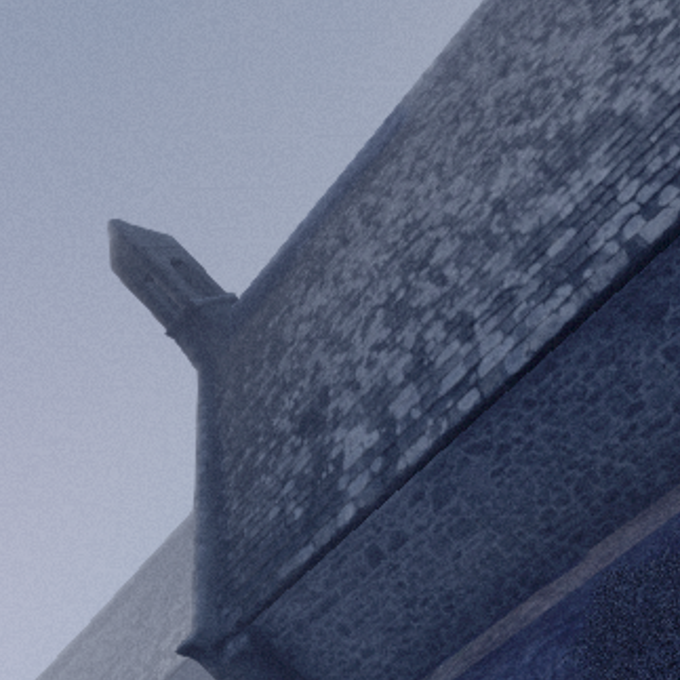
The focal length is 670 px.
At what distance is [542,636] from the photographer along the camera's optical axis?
8409 millimetres

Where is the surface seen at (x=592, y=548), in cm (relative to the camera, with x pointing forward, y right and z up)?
(967, 390, -323)

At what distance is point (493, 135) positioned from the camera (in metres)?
12.7

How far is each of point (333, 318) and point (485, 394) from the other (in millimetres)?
5366

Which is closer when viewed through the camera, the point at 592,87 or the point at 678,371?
the point at 678,371

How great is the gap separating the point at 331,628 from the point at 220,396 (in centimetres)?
722

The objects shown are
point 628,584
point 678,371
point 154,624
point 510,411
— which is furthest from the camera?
point 154,624

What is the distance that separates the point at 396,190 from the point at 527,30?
4.03 meters

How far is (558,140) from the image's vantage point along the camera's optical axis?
36.4ft

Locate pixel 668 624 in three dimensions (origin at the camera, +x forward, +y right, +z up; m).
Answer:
(5.44, 2.94, -2.56)

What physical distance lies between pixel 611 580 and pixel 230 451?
33.4 ft

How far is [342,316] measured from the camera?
14353 millimetres

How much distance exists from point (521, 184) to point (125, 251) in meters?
11.9

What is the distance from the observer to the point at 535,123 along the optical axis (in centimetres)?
1179

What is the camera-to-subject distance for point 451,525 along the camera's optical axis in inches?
420

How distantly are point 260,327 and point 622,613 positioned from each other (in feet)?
41.1

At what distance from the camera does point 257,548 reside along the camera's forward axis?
13207 mm

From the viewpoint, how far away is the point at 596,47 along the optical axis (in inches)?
446

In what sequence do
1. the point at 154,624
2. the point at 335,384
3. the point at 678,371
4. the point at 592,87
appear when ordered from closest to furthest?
the point at 678,371 → the point at 592,87 → the point at 335,384 → the point at 154,624

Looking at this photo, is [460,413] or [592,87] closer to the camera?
[460,413]

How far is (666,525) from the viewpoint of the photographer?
8.15 m

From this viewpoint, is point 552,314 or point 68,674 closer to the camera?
point 552,314

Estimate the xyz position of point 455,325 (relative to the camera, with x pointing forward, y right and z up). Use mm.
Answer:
(11207, 1980, 224)
